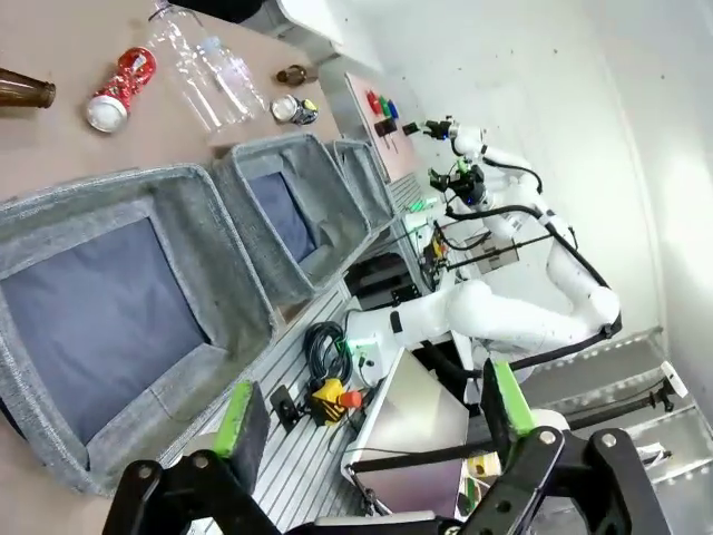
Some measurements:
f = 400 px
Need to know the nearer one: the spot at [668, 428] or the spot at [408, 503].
the spot at [408, 503]
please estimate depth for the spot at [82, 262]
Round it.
32cm
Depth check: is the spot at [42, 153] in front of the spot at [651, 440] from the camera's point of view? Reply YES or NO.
YES
